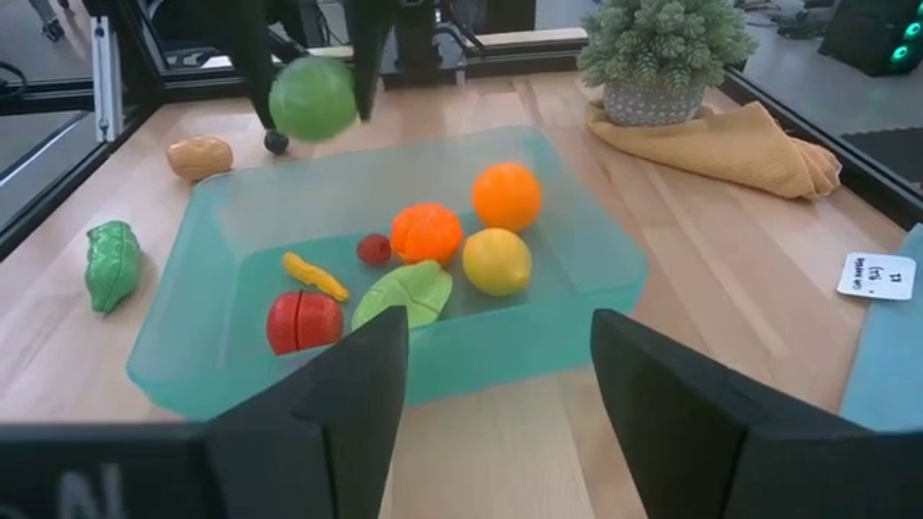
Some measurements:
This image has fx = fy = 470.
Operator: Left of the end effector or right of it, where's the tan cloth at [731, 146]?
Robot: right
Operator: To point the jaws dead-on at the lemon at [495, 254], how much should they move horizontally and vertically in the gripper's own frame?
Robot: The in-plane displacement from the gripper axis to the lemon at [495, 254] amounts to 1.1 cm right and 4.7 cm down.
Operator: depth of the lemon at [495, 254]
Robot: The depth is 29.5 cm.
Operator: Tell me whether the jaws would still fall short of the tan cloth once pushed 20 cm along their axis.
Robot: Yes.
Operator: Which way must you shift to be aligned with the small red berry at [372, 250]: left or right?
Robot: The small red berry at [372, 250]? left.
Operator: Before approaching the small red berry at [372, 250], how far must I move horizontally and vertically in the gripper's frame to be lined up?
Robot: The gripper should go 7.5 cm left and 6.0 cm down.
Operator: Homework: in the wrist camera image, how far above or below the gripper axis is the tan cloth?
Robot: 0.3 cm up relative to the gripper axis.
